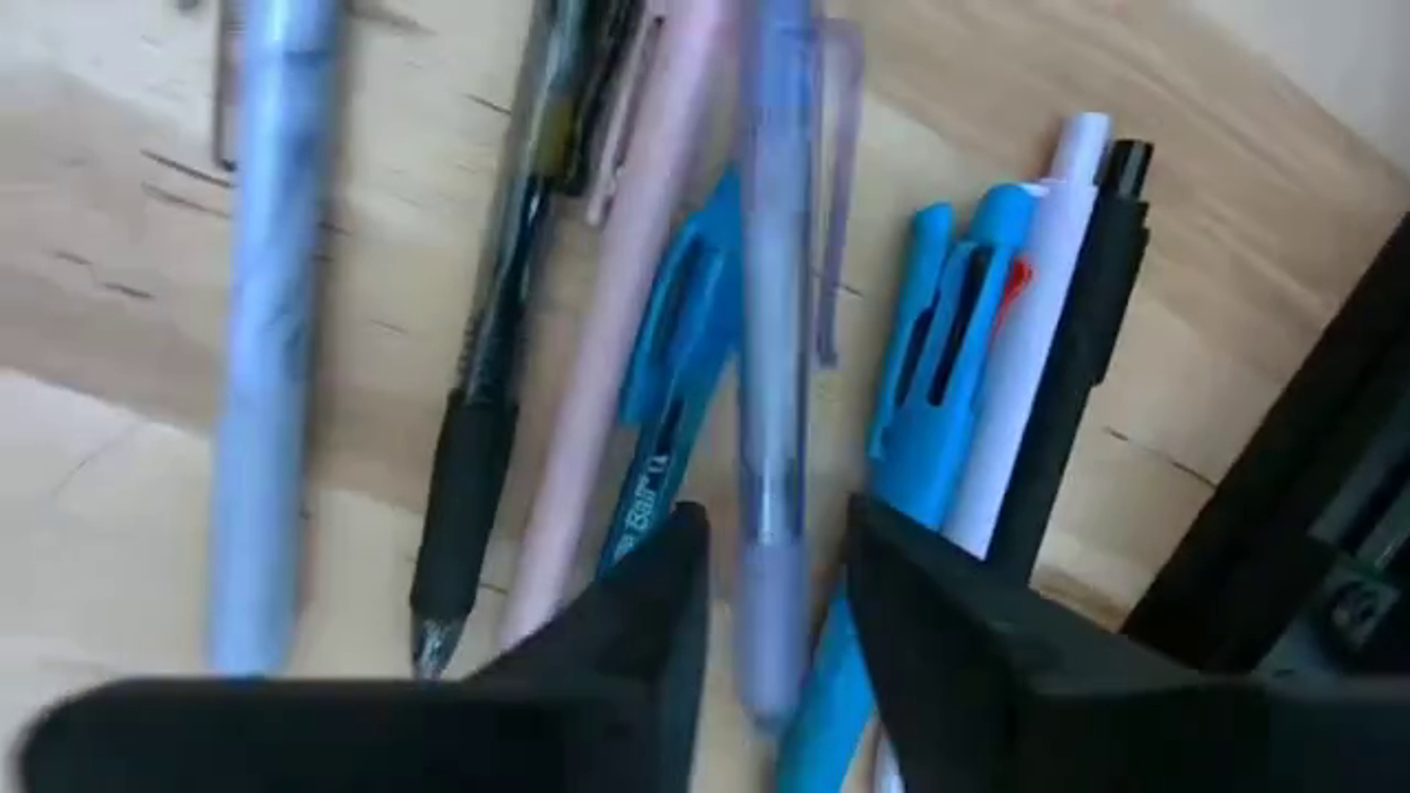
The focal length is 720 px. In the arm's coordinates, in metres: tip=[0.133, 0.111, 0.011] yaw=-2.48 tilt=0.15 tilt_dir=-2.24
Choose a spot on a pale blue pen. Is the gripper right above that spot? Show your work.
Pale blue pen: at (772, 331)
Spot straight below the gripper: (769, 502)
Offset right in the picture ≈ -0.001 m
Offset up in the picture ≈ 0.028 m
Picture right, in the arm's axes = (cos(yaw), sin(yaw)) = (cos(-2.48), sin(-2.48)) = (-0.789, -0.614)
Picture up, in the arm's axes = (-sin(yaw), cos(yaw)) = (0.614, -0.789)
Move = offset right × picture right + offset up × picture up = -0.001 × (-0.789, -0.614) + 0.028 × (0.614, -0.789) = (0.018, -0.021) m
New position = tip + move = (0.133, 0.111) + (0.018, -0.021) = (0.151, 0.090) m
Distance to move = √(0.018² + (-0.021)²) = 0.028 m
Lined up (within 0.02 m)? 0.028 ≥ 0.02, so no
